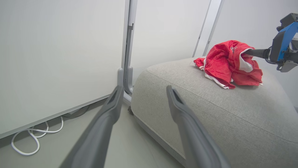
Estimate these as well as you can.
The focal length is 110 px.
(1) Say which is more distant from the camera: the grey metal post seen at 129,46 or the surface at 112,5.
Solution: the grey metal post seen at 129,46
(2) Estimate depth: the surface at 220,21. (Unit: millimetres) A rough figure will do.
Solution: 1166 millimetres
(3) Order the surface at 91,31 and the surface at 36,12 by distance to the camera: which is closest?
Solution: the surface at 36,12
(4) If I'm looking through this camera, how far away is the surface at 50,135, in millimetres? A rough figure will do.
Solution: 482 millimetres
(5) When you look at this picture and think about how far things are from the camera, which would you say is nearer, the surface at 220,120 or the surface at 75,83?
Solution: the surface at 220,120
